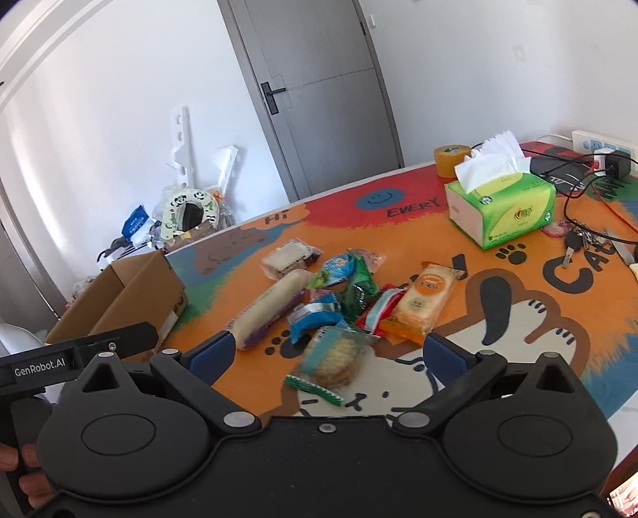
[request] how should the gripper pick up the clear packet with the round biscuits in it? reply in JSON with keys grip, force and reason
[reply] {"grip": "pinch the loose wrapper edge or close gently around the pack", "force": "low", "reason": "biscuits can crumble if squeezed"}
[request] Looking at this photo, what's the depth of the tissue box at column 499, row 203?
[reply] 0.306m
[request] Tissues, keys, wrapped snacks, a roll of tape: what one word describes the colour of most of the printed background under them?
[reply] Orange
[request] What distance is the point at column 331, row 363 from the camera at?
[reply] 0.248m
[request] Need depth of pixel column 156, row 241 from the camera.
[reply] 1.748m
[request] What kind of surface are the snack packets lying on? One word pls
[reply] Table
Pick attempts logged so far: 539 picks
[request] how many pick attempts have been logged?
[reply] 539 picks have been logged so far.
